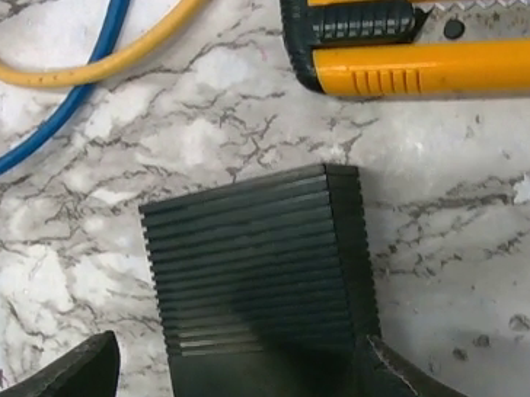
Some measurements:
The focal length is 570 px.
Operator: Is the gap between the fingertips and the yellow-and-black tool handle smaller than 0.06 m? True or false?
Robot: False.
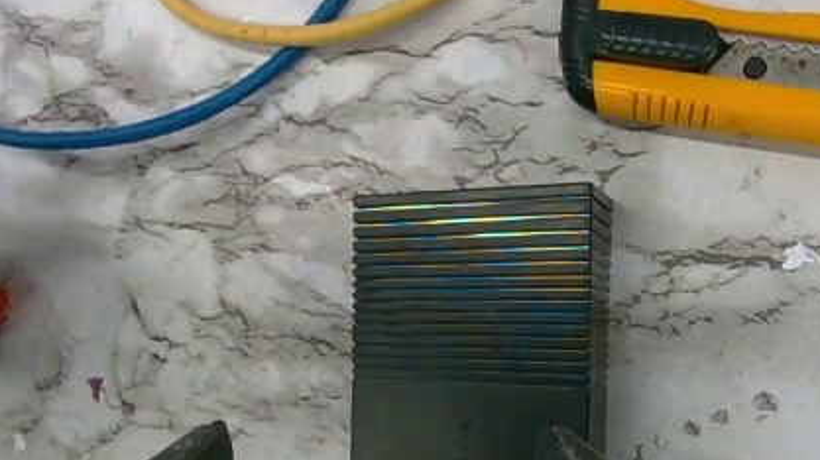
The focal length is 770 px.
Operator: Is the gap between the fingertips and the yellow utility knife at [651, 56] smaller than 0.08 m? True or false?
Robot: False.
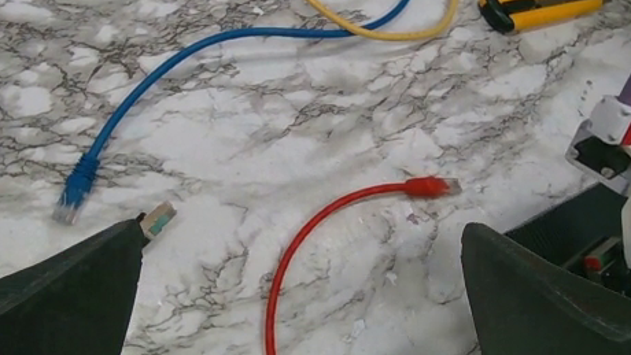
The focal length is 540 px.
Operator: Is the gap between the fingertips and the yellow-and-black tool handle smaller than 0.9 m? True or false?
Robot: True.
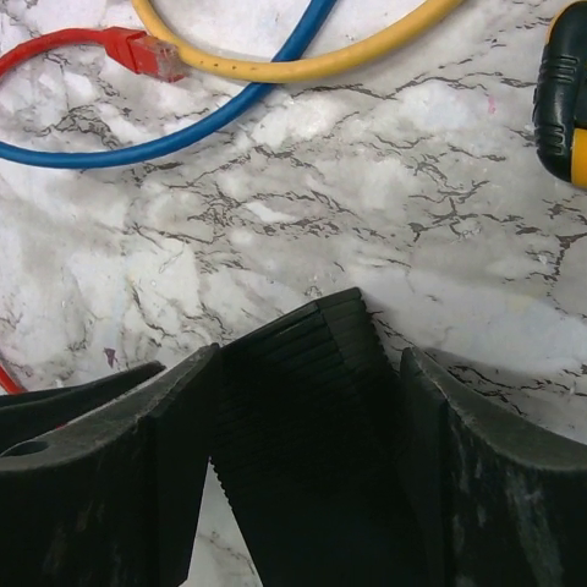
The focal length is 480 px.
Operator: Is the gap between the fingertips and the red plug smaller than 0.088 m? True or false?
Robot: False.
